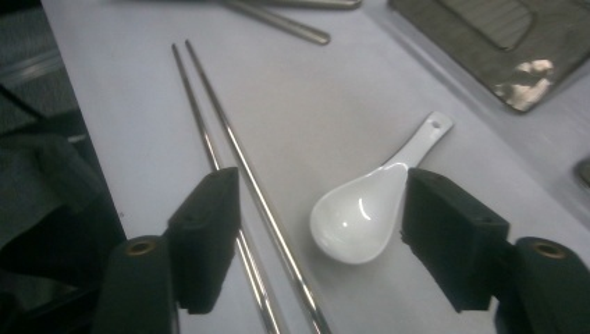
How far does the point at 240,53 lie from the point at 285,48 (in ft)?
0.12

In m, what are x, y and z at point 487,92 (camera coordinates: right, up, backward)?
(0.144, 0.056, -0.225)

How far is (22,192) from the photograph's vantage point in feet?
0.70

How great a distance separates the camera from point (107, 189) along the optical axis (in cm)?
19.2

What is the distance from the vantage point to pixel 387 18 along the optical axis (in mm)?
261

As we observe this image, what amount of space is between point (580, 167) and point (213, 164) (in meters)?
0.24

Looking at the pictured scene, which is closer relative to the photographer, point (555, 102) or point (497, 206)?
point (497, 206)

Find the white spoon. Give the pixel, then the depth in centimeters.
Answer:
[361,212], 17.2 centimeters

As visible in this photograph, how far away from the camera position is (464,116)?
0.706ft

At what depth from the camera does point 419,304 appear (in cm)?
16.1

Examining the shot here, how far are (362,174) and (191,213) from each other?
0.458ft

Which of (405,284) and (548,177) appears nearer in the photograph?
(405,284)

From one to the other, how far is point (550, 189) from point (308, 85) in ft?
0.57

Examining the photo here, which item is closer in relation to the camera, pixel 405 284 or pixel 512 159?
pixel 405 284

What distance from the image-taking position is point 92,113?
0.21 meters

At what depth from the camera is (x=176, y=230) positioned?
6.7 cm

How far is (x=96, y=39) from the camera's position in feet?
0.81

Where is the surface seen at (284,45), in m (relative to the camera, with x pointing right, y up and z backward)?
(-0.008, 0.099, -0.246)
